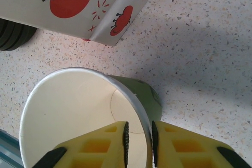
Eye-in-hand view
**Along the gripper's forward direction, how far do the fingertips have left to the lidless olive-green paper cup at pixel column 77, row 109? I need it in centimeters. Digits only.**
5

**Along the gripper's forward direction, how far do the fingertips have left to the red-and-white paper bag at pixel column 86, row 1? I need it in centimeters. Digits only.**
6

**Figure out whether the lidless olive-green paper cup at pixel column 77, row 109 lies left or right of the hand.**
left

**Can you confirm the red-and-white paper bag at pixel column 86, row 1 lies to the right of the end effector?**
Nope

